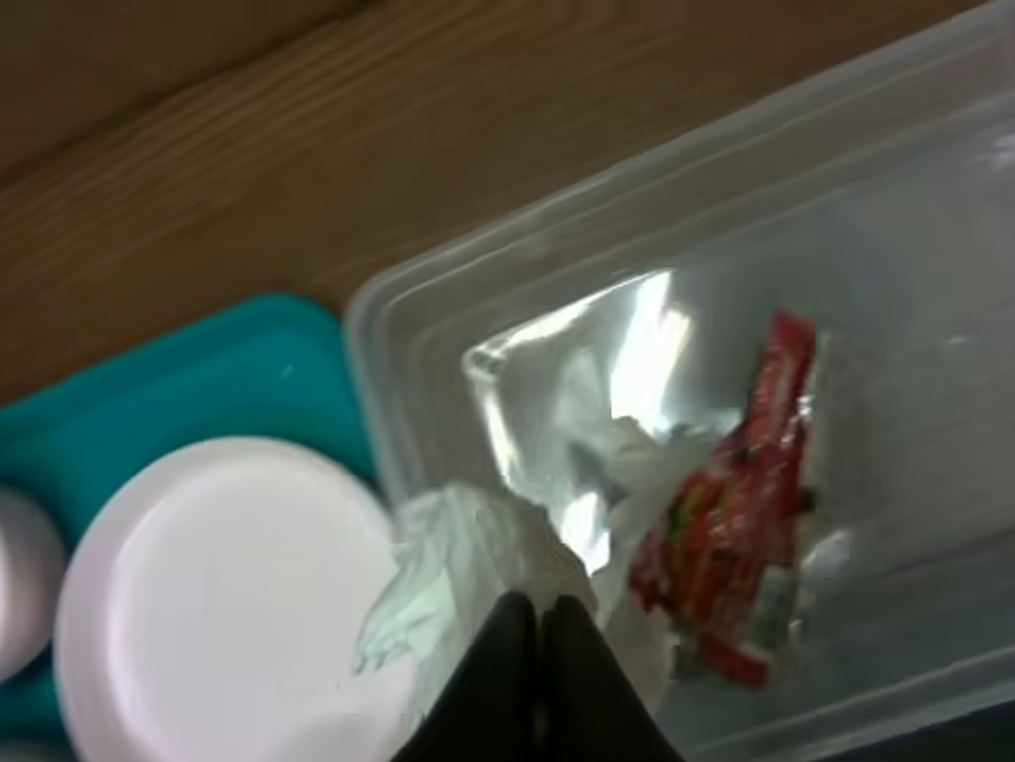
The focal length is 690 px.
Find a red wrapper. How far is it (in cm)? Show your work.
Position in the image: (710, 574)
Opposite edges: (694, 644), (802, 322)
Size in pixels = sqrt((802 - 694)^2 + (644 - 322)^2) = 340 px
Actual size: about 13.0 cm
Depth = focal length * actual size / size in pixels = 690 * 13.0 / 340 = 26.4 cm
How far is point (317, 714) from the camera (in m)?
0.323
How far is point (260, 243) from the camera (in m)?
0.358
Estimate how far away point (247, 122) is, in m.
0.366
